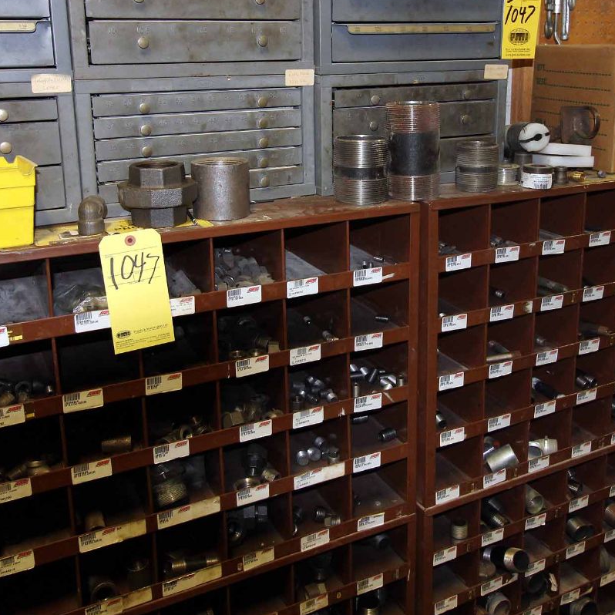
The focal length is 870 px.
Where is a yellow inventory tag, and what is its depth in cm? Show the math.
Position in the image: (136, 290)
Endpoints: (127, 231), (144, 346)
Apparent size = √((144 − 127)² + (346 − 231)²) = 116 px
Actual size ≈ 14.2 cm
Distance = focal length × actual size ÷ apparent size = 870 × 14.2 ÷ 116 = 106.5 cm
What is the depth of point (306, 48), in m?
1.321
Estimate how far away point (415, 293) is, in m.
1.321
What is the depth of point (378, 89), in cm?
139.1
